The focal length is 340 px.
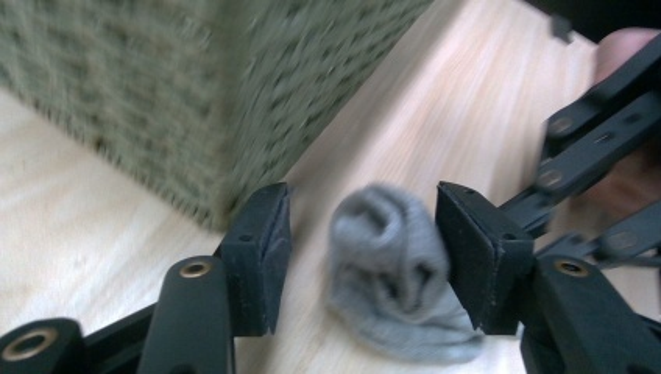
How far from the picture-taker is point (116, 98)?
95 millimetres

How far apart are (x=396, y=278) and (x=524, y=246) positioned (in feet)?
0.116

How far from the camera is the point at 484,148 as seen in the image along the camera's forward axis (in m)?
0.202

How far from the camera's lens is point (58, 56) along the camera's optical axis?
0.096 meters

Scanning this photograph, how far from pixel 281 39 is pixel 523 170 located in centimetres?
18.1

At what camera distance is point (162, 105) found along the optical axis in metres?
0.085

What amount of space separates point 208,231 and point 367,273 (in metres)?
0.065

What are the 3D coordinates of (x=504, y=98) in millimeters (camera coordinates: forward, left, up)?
(237, -123, 62)

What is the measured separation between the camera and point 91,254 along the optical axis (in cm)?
11.3

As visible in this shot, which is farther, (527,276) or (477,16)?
(477,16)

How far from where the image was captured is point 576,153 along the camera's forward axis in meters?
0.118

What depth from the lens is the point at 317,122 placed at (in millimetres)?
150

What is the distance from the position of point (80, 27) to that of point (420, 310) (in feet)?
0.372

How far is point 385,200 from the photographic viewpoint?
0.095m

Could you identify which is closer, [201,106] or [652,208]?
[201,106]

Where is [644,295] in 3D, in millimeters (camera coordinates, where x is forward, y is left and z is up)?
(177, -166, -57)

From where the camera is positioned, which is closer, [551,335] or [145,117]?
[551,335]

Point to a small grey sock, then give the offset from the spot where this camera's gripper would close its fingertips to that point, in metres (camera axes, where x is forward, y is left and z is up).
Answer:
(395, 273), offset (-0.020, -0.007, -0.017)
